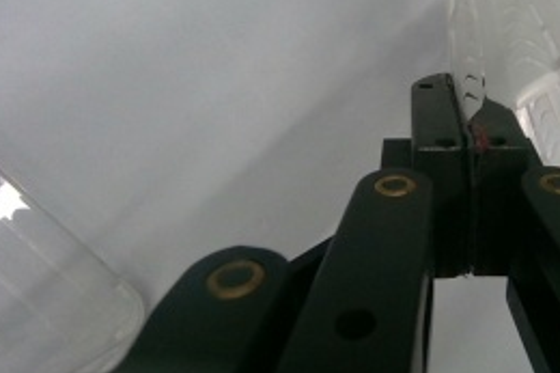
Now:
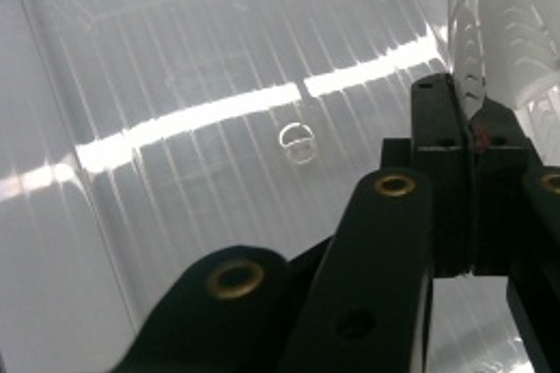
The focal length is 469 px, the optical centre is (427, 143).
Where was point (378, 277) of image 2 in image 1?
on the gripper
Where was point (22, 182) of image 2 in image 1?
out of view
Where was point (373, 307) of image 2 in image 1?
on the gripper
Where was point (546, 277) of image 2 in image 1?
on the gripper
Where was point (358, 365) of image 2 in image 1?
on the gripper
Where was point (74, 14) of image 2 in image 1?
out of view
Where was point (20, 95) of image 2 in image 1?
out of view
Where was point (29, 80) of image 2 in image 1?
out of view
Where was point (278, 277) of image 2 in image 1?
on the gripper
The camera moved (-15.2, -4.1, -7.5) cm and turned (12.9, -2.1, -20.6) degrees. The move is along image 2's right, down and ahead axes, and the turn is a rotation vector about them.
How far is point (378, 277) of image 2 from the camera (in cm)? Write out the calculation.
Match in image 1: it moves with the camera, so can't triangulate
Depth ≈ 6.0 cm
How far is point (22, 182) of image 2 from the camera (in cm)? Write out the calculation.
Match in image 1: out of view, so can't triangulate
Depth ≈ 16.7 cm
